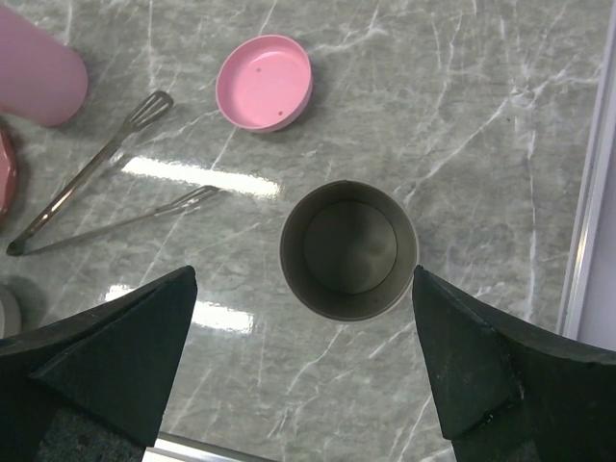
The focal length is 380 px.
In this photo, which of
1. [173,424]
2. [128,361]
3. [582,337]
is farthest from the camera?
[173,424]

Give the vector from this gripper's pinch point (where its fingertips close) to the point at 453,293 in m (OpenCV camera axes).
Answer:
(0.047, 0.001, -0.036)

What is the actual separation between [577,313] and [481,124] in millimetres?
230

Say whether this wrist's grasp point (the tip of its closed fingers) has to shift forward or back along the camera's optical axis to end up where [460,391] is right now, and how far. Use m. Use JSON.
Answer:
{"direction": "back", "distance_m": 0.051}

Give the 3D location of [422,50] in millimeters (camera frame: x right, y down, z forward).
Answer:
(122, -203, 428)

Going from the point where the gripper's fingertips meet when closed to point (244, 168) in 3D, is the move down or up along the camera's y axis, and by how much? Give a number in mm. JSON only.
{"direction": "up", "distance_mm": 89}

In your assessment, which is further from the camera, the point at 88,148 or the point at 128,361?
the point at 88,148

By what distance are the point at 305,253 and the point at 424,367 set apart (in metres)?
0.182

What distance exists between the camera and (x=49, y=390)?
6.9cm

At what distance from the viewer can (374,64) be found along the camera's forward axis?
433mm

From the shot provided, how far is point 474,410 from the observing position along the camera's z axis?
0.090 m

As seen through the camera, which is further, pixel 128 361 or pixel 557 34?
pixel 557 34

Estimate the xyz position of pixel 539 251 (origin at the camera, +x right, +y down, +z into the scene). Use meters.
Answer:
(0.244, 0.025, 0.409)

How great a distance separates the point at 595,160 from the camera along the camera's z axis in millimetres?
406

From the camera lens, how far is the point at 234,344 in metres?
0.440

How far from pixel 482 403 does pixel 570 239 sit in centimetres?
40.1

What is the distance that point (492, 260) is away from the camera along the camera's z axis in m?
0.413

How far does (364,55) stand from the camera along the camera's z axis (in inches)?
17.10

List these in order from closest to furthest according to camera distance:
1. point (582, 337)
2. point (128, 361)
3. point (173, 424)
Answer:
point (128, 361), point (582, 337), point (173, 424)

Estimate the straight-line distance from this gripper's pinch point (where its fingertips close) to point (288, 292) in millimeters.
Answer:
292

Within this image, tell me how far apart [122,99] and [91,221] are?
15.5cm

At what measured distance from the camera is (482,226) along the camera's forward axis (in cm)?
41.6

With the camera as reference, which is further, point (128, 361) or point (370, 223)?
point (370, 223)

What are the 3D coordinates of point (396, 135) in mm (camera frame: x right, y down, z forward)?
(92, -106, 428)

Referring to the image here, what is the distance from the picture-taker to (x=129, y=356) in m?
0.098

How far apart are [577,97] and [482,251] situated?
198 millimetres

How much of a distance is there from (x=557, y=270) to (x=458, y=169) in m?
0.152
